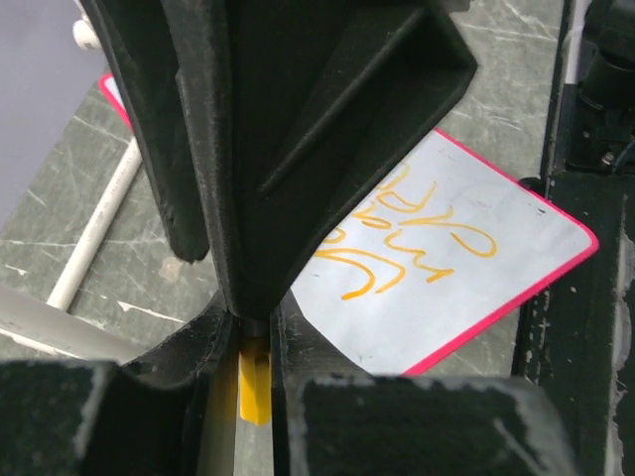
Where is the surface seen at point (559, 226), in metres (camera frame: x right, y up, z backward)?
(0.209, 0.010, -0.391)

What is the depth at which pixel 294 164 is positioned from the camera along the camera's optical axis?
0.299 ft

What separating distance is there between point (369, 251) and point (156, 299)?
11.81 inches

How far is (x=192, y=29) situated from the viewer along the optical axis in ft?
0.228

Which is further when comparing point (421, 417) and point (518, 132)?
point (518, 132)

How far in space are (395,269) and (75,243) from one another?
47.0cm

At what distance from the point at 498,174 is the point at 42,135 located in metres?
0.670

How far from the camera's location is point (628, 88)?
1.442 ft

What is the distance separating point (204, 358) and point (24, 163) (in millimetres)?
724

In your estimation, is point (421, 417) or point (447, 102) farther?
point (447, 102)

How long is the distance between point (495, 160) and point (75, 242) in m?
0.545

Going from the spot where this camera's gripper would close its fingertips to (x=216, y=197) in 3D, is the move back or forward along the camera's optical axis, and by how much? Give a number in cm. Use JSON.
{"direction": "back", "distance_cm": 6.2}

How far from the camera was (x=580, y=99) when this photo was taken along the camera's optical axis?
48.3cm

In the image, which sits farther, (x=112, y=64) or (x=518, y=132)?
(x=518, y=132)

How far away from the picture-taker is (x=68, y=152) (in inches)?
25.88

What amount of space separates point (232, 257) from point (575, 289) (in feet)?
1.328

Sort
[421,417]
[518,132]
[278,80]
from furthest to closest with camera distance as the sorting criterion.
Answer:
[518,132] > [278,80] > [421,417]

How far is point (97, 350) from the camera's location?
321 mm

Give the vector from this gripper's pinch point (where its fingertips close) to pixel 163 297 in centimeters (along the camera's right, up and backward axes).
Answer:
(-16.5, -5.2, -35.0)

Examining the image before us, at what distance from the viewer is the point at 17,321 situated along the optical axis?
0.252 meters

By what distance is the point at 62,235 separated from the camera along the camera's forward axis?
1.902ft

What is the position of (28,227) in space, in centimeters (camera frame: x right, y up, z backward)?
(-43.4, 1.6, -60.2)

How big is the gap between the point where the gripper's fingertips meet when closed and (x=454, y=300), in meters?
0.189

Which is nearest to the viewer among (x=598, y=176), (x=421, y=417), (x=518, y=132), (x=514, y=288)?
(x=421, y=417)

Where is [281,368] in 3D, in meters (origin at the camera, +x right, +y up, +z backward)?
(-0.007, -0.024, -0.077)

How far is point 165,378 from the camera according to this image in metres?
0.068

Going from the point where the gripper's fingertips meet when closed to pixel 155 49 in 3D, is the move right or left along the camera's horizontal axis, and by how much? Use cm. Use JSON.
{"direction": "left", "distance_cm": 2.1}
